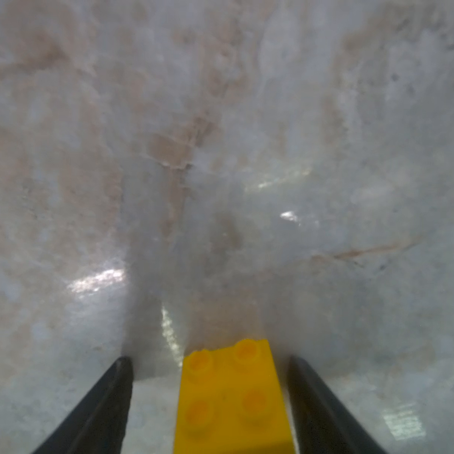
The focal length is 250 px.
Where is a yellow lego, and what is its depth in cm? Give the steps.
Pixel: (232, 413)
Edges: (179, 396), (282, 396)
Size in the image = 282 - 179 = 103 px
True size ≈ 2.9 cm
Depth = focal length · true size / size in the image = 250 · 2.9 / 103 = 7.0 cm
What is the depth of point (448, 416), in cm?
10.4
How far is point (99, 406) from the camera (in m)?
0.07
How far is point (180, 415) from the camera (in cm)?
7.0
